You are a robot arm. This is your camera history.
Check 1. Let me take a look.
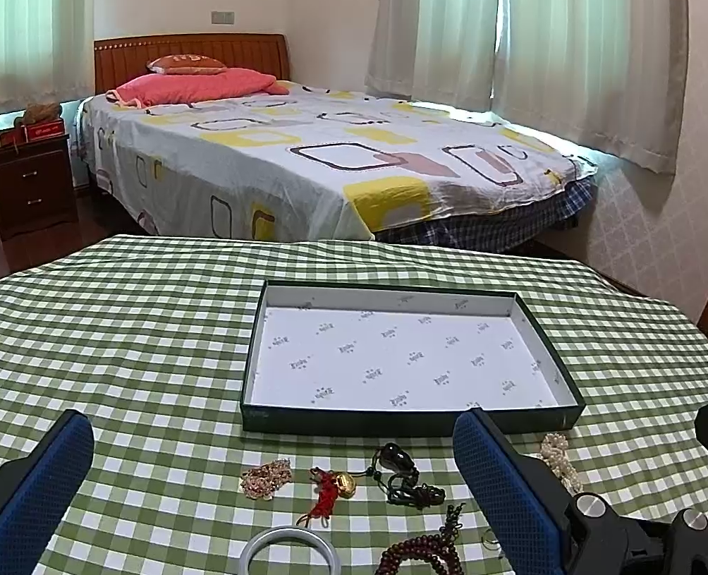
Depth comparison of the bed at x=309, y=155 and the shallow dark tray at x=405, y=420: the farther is the bed.
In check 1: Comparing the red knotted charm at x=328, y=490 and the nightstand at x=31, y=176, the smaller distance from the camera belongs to the red knotted charm.
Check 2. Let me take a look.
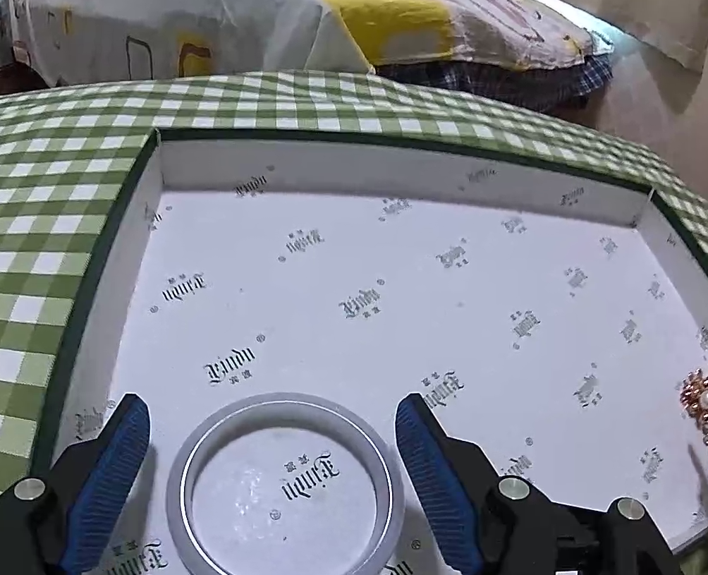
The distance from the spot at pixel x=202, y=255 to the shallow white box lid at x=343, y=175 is 87 millimeters.
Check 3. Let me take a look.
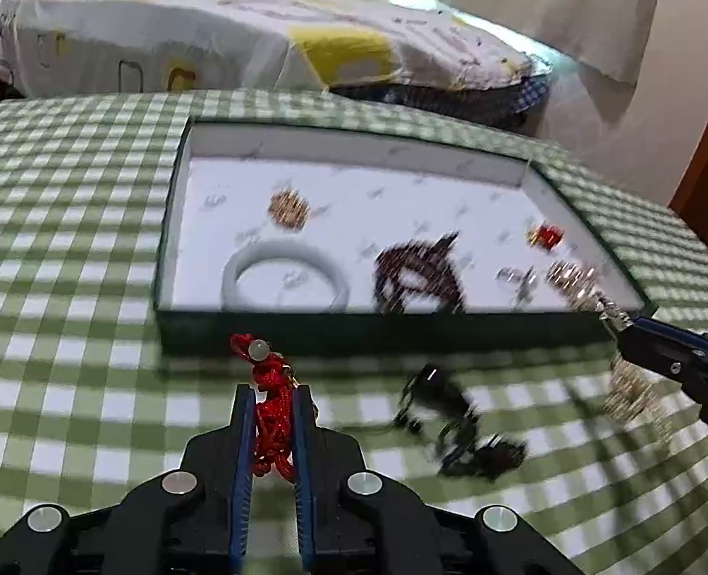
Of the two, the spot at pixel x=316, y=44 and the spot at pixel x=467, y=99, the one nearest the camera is the spot at pixel x=316, y=44.
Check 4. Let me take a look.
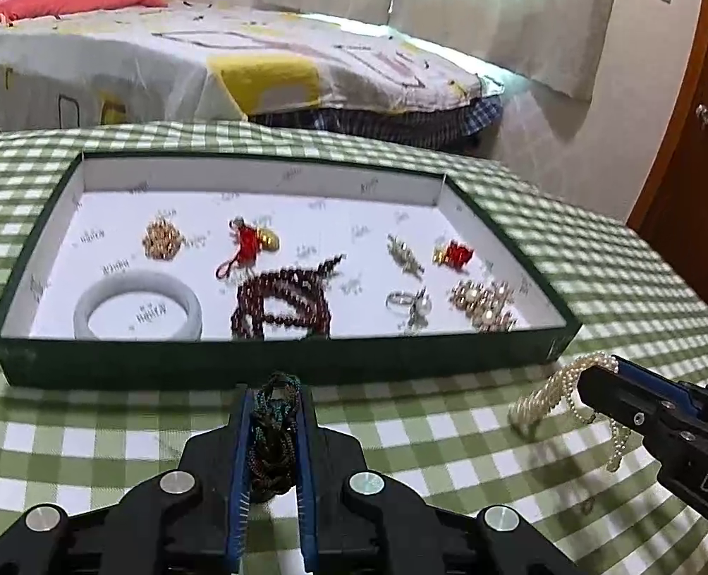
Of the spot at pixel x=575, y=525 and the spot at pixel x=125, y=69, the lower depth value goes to the spot at pixel x=575, y=525.
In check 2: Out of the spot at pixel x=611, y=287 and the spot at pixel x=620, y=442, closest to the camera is the spot at pixel x=620, y=442.
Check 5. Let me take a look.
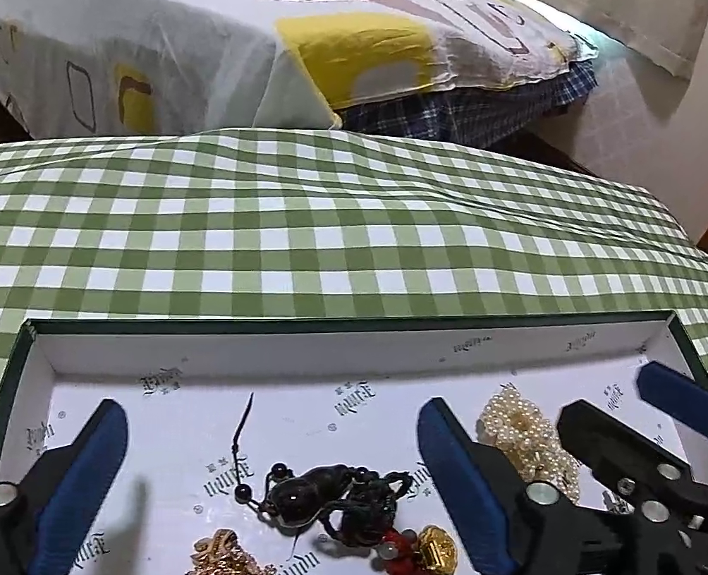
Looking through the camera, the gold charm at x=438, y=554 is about 130 millimeters away.
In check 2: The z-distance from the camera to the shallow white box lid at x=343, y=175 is 223 millimeters.
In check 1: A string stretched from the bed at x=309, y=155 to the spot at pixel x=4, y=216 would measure 1732 millimeters.
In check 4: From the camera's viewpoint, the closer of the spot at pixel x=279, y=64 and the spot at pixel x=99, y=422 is the spot at pixel x=99, y=422.
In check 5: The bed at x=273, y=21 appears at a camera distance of 312 millimeters.
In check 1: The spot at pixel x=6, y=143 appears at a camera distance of 1485 millimeters.
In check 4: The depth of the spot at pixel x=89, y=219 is 269 millimeters.
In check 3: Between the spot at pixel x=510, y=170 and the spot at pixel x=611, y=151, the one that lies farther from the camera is the spot at pixel x=611, y=151.
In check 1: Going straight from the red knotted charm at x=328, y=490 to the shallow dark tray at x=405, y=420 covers 89 millimeters.
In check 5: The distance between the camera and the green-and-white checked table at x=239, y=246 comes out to 218 millimeters.
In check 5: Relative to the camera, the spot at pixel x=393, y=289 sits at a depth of 220 millimeters.
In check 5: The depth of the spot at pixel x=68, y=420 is 134 millimeters.
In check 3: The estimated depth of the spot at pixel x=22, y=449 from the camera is 132 millimeters.
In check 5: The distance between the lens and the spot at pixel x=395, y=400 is 176 millimeters.
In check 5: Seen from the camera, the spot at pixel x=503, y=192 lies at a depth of 359 millimeters.
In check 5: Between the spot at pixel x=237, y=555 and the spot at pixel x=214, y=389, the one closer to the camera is the spot at pixel x=237, y=555.
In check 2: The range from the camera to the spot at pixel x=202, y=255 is 181 millimeters.
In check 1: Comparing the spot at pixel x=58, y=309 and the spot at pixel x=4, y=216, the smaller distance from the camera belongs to the spot at pixel x=58, y=309.
